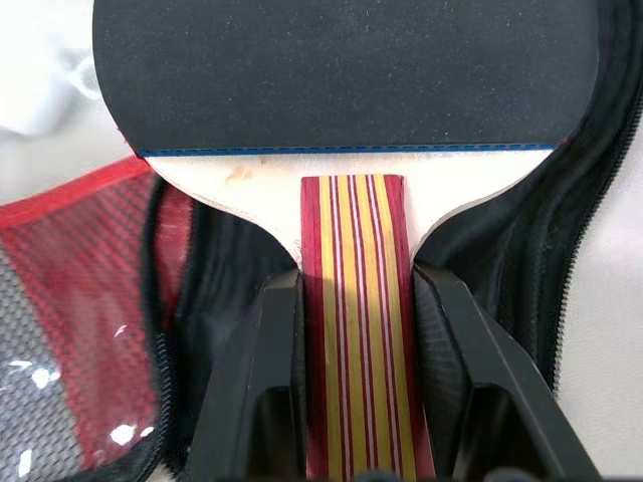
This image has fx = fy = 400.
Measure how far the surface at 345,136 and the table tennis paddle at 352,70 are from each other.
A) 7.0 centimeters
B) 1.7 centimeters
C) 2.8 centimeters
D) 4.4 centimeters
B) 1.7 centimeters
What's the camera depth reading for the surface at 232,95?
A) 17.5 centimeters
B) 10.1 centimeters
B) 10.1 centimeters
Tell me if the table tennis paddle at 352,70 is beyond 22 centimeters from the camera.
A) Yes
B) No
B) No
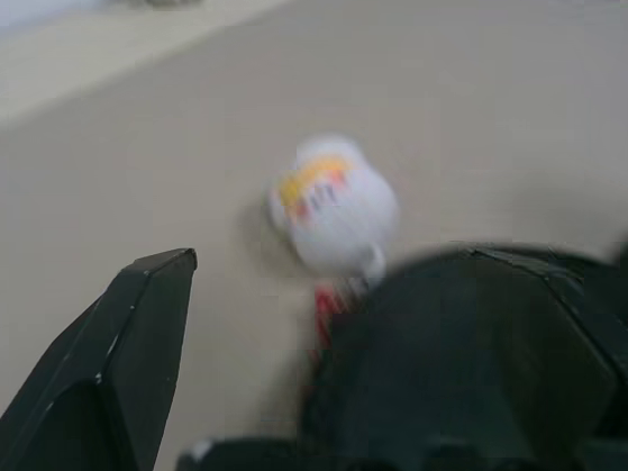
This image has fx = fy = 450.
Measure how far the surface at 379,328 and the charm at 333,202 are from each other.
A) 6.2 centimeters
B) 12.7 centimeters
A) 6.2 centimeters
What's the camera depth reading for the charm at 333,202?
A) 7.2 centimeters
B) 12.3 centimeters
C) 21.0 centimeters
C) 21.0 centimeters
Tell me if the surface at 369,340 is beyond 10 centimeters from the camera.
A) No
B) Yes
B) Yes
